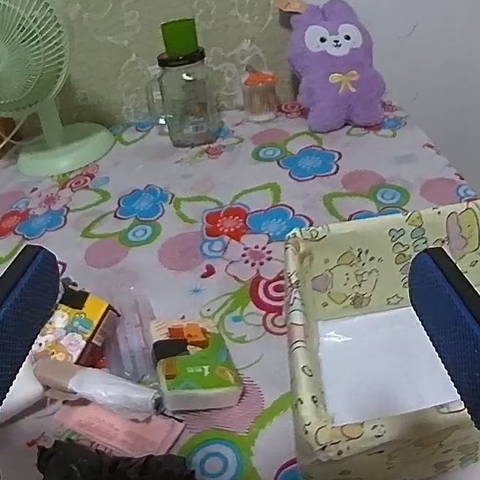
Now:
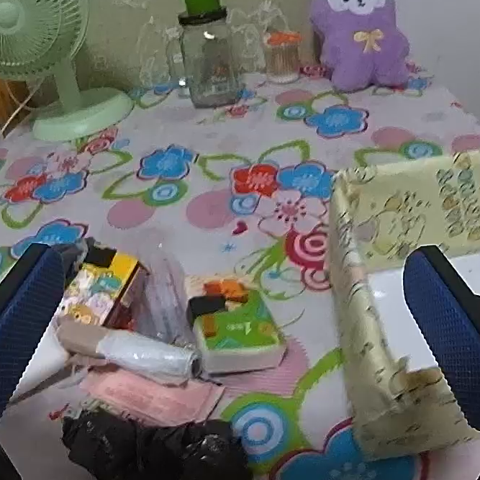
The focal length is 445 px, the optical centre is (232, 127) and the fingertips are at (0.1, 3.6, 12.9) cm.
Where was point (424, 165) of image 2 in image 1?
[376, 223]
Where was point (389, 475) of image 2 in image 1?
out of view
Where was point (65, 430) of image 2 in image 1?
[39, 457]
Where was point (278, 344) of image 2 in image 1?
[234, 386]
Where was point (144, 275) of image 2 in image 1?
[114, 316]
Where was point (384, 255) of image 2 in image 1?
[339, 305]
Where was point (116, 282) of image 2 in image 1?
[88, 323]
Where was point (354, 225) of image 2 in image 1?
[306, 280]
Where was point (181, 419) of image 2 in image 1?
[144, 451]
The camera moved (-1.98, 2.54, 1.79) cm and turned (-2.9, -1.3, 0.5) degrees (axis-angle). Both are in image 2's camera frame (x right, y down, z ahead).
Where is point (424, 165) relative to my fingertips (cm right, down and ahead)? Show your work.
In image 1: (376, 223)
Lens distortion: too large to triangulate
Depth by eye ≈ 26.6 cm
Right of the camera ≈ 12.3 cm
Down from the camera ≈ 2.4 cm
Offset = (right, down, depth) − fingertips = (12.3, 2.4, 26.6) − (0.1, 3.6, 12.9) = (12.2, -1.2, 13.7) cm
Would the fingertips close on that exact spot? no
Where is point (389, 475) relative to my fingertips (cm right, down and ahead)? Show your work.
In image 1: out of view, so can't triangulate
Depth by eye ≈ 17.2 cm
Right of the camera ≈ 8.4 cm
Down from the camera ≈ 18.6 cm
Offset = (right, down, depth) − fingertips = (8.4, 18.6, 17.2) − (0.1, 3.6, 12.9) = (8.3, 15.0, 4.3) cm
Would the fingertips close on that exact spot? no
